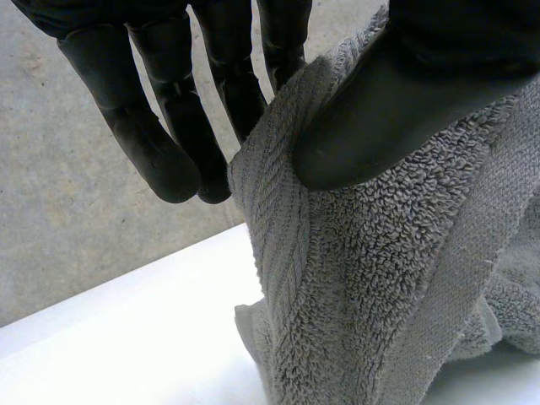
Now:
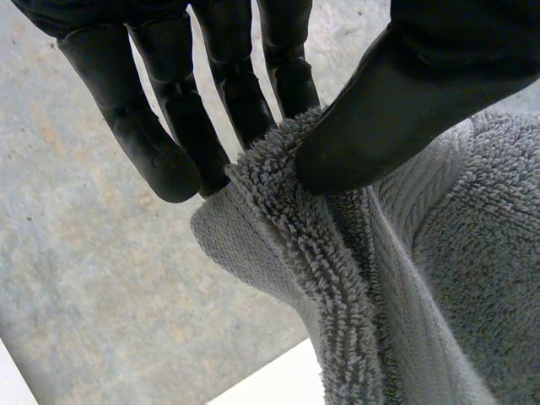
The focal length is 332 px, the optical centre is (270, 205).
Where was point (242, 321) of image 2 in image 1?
[130, 215]
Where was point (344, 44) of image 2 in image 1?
out of view
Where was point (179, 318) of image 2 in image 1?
[57, 200]
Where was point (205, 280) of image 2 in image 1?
[93, 166]
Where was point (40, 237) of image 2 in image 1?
out of view
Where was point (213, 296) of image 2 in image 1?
[101, 184]
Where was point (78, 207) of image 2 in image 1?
out of view
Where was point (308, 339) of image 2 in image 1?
[197, 243]
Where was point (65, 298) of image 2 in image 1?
out of view
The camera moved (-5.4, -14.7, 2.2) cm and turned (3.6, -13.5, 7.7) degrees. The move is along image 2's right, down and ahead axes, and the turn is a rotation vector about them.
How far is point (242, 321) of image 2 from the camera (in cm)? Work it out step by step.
In image 1: (130, 215)
Lens distortion: small
Corrected for the turn = (130, 215) rotated by (-3.6, 13.5, -7.7) degrees = (218, 247)
Disparity in y = 247 − 321 = -74 px
Pixels from centre = 247 − 205 = 42 px
Depth = (focal length × move down − pixels from centre × move ahead) / disparity = (332 × (-14.7) − 42 × 2.2) / (-74) = (-4880.4 − 92.4) / (-74) = -4972.8 / (-74) = 67.2 cm
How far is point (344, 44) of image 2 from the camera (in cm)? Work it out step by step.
In image 1: out of view, so can't triangulate
Depth by eye ≈ 75.7 cm
